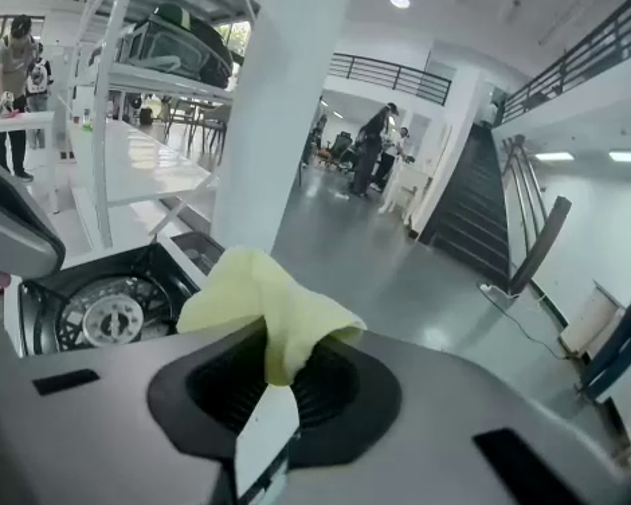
**Report the depth value at the point at column 141, row 207. Use a full sentence.**
In this image, the depth of the point at column 141, row 207 is roughly 1.139 metres.

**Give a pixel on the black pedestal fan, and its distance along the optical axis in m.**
I can't find the black pedestal fan in this picture.

**How far is the burner from where the picture was taken? Use a full sentence.**
From where the picture was taken, the burner is about 0.155 metres away.

